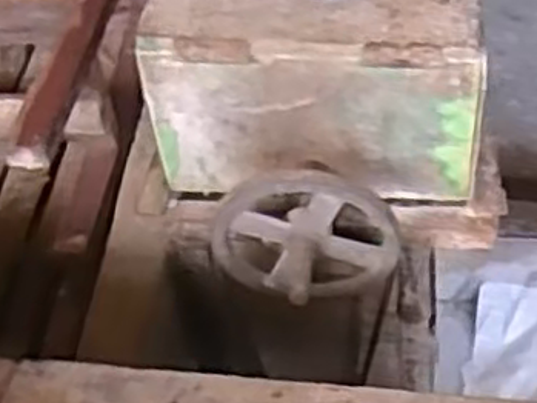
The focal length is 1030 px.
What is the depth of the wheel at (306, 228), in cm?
107.5
